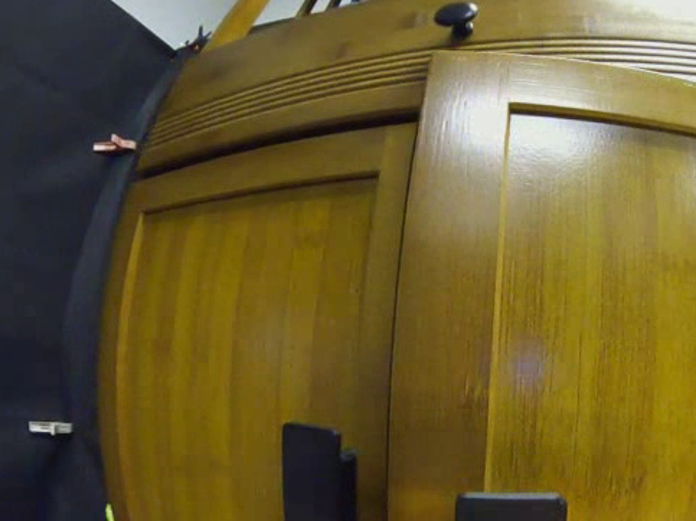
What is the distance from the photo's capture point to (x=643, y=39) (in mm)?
207

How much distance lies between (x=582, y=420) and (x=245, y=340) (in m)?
0.200

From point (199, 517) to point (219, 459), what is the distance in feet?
0.195

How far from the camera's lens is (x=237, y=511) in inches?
9.94

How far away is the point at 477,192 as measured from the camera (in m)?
0.175

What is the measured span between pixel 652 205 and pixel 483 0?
224 mm

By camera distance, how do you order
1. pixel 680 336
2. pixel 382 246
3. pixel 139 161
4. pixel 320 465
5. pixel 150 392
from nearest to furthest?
pixel 680 336
pixel 320 465
pixel 382 246
pixel 150 392
pixel 139 161

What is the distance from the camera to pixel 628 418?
137 millimetres

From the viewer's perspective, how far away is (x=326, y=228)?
26.7 centimetres

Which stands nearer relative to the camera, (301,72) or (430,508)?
(430,508)

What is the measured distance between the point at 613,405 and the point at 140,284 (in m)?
0.332

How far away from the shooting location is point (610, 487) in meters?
0.131

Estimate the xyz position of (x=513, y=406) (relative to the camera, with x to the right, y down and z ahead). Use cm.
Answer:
(5.9, 6.0, 15.2)

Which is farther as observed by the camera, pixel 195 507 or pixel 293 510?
pixel 195 507

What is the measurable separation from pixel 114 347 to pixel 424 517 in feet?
0.948

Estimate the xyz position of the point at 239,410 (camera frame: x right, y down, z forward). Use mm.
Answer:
(-71, 99, 266)

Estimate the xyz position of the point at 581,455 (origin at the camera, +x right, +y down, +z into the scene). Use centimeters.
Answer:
(8.3, 8.1, 13.9)

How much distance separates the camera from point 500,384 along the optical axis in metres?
0.155

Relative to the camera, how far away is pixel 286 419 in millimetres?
249

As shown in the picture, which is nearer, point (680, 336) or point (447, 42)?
point (680, 336)

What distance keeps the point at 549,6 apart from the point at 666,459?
0.310 metres

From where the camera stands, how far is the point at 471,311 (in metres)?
0.162

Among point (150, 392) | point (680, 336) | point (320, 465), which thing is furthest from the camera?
point (150, 392)
